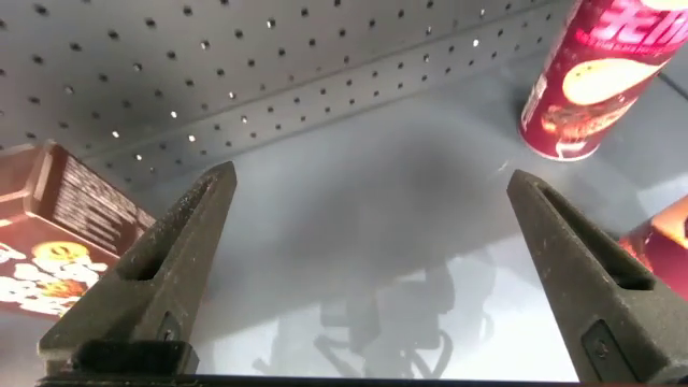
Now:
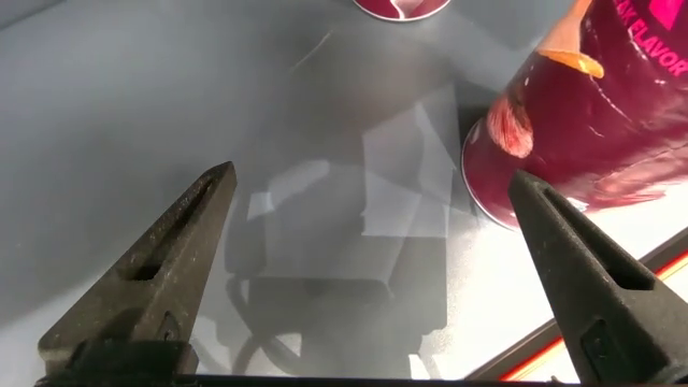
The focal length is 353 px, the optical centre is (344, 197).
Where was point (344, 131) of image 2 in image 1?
[520, 227]
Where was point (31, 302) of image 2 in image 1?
[311, 301]
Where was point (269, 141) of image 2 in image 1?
[467, 225]
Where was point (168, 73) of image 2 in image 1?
[400, 173]
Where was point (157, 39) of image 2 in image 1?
[393, 151]
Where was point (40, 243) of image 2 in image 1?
[317, 265]
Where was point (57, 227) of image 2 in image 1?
[328, 257]
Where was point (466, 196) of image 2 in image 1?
hidden
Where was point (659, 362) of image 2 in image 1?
on the gripper
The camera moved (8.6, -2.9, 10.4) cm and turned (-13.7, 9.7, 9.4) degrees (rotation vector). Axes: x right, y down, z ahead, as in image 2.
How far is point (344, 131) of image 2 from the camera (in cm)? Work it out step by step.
In image 1: (520, 227)
Lens distortion: small
With the camera's turn undone = (520, 227) rotated by (13.7, -9.7, -9.4) degrees = (448, 120)
Disparity in x = 448 - 344 = 104 px
Pixels from centre = 448 - 344 = 104 px
Depth = (focal length · move right - pixels from centre · move ahead) / disparity = (353 · 8.6 - 104 · 10.4) / 104 = (3035.8 - 1081.6) / 104 = 1954.2 / 104 = 18.8 cm
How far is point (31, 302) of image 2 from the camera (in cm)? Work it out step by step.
In image 1: (311, 301)
Lens distortion: small
With the camera's turn undone = (311, 301) rotated by (13.7, -9.7, -9.4) degrees = (262, 224)
Disparity in x = 262 - 31 = 231 px
Pixels from centre = 262 - 344 = -82 px
Depth = (focal length · move right - pixels from centre · move ahead) / disparity = (353 · 8.6 - (-82) · 10.4) / 231 = (3035.8 - (-852.8)) / 231 = 3888.6 / 231 = 16.8 cm
